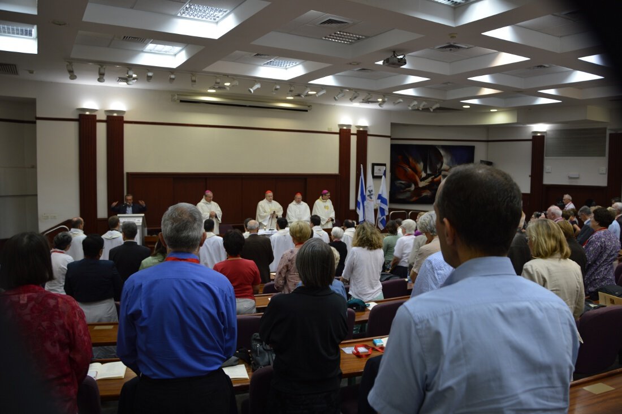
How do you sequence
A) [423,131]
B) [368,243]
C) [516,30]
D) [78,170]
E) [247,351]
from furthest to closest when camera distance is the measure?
[423,131]
[78,170]
[516,30]
[368,243]
[247,351]

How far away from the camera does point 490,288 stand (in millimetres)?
1104

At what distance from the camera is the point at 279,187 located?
45.9ft

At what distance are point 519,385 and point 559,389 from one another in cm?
14

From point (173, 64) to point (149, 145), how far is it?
3268 mm

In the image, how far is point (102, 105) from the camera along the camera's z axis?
1147 cm

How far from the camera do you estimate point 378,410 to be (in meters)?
1.09

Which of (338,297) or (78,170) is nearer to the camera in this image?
(338,297)

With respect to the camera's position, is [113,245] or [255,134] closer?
[113,245]

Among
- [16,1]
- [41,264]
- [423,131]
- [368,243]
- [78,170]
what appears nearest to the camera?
[41,264]

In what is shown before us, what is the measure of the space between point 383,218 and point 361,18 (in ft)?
24.1

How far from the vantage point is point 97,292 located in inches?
163

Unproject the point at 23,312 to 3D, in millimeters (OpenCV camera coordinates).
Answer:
(-1174, 429, 1939)

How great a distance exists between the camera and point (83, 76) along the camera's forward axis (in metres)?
10.4

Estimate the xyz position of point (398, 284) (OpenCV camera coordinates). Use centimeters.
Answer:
(99, 87, 536)

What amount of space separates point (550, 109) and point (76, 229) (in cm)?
1329

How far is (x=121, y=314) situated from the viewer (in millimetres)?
2154

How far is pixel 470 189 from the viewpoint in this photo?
3.84 ft

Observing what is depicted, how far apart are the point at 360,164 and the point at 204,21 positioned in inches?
331

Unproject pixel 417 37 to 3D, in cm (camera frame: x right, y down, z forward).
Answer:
(165, -264, 740)

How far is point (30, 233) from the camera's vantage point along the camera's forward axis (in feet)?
6.82

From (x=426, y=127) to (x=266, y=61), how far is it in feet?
28.4

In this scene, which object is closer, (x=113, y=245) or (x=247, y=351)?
(x=247, y=351)
